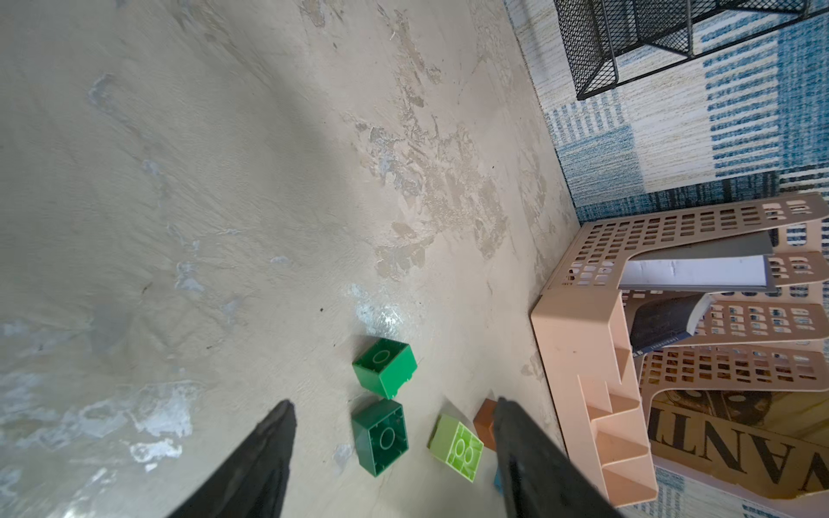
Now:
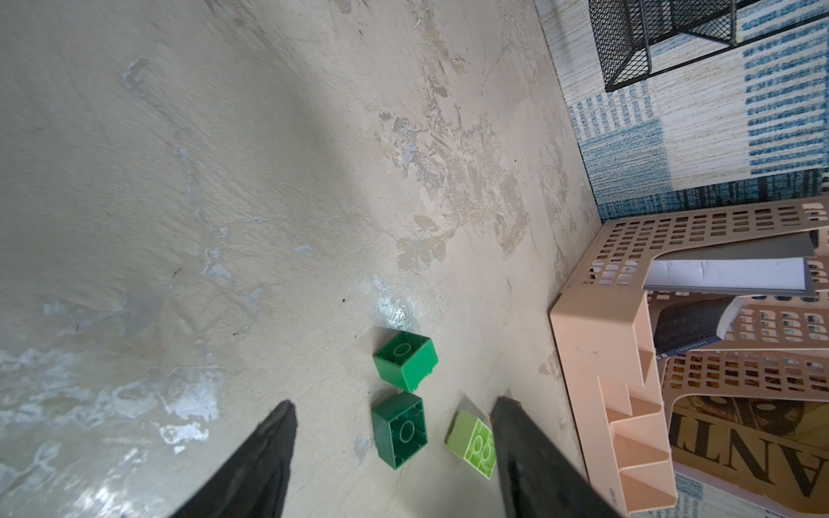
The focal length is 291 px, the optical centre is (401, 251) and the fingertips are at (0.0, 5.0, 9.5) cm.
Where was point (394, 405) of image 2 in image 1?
[374, 412]
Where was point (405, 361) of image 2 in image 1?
[383, 368]
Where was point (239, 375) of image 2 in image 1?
[214, 389]
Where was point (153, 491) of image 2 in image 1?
[123, 512]
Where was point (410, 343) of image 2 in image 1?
[389, 350]
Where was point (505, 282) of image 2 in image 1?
[485, 286]
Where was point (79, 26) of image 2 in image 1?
[42, 44]
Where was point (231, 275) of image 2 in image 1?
[204, 288]
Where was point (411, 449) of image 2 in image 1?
[392, 455]
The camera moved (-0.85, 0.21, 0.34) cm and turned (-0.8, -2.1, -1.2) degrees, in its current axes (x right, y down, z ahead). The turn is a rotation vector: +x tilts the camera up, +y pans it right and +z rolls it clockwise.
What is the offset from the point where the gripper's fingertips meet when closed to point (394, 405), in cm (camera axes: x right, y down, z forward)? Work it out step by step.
In image 1: (374, 412)
Lens distortion: small
With the camera's turn undone = (374, 412) rotated by (0.8, 2.1, 1.2) degrees = (382, 406)
Shift in x = 382 - 394 = -12 px
Pixels from centre = 382 - 401 = -19 px
Depth = (focal length · move right - pixels from centre · move ahead) / shift = (291 · (-0.85) - (-19) · 0.34) / (-12) = (-247.35 - (-6.46)) / (-12) = -240.89 / (-12) = 20.1 cm
Right of the camera ≈ -0.5 cm
Down from the camera ≈ 10.0 cm
From the fingertips = (right, down, depth) - fingertips = (-0.5, 10.0, 20.1) - (0.0, 5.0, 9.5) = (-0.5, 5.0, 10.6) cm
Between the fingers? no
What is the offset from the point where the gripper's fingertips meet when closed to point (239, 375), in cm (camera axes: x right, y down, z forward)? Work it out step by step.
In image 1: (214, 389)
Lens distortion: small
With the camera's turn undone = (214, 389) rotated by (0.8, 2.1, 1.2) degrees = (227, 377)
Shift in x = 227 - 239 = -12 px
Pixels from centre = 227 - 401 = -174 px
Depth = (focal length · move right - pixels from centre · move ahead) / shift = (291 · (-0.85) - (-174) · 0.34) / (-12) = (-247.35 - (-59.16)) / (-12) = -188.19 / (-12) = 15.7 cm
Right of the camera ≈ -8.7 cm
Down from the camera ≈ 6.3 cm
From the fingertips = (right, down, depth) - fingertips = (-8.7, 6.3, 15.7) - (0.0, 5.0, 9.5) = (-8.7, 1.3, 6.2) cm
Between the fingers? no
